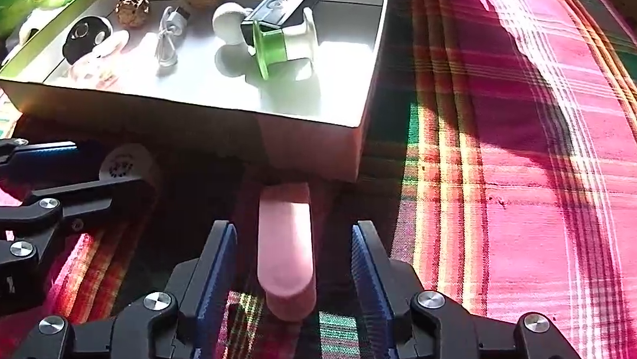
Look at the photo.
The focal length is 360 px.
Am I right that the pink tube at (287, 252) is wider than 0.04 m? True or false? False.
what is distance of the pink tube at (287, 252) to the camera 10.6 cm.
